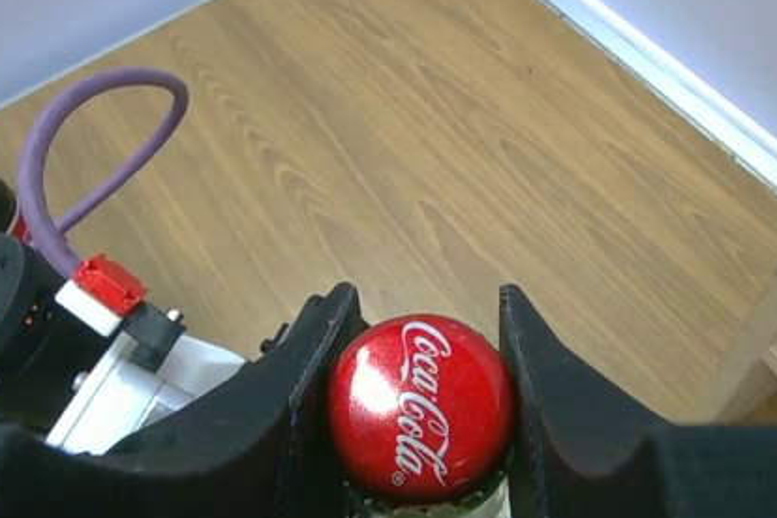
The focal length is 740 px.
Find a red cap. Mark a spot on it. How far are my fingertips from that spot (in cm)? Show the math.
Where the fingertips would meet: pixel (429, 302), depth ≈ 14.9 cm
Red cap: pixel (419, 387), depth ≈ 9.9 cm
Forward = object depth − fingertip depth = 9.9 − 14.9 = -5.0 cm
Right of the fingertips ≈ 0.1 cm
Down from the fingertips ≈ 0.5 cm
Total distance = √(forward² + right² + down²) = √((-5.0)² + 0.1² + 0.5²) = 5.0 cm
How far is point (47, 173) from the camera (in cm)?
68.0
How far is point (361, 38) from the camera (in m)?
0.74
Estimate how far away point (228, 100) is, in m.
0.71
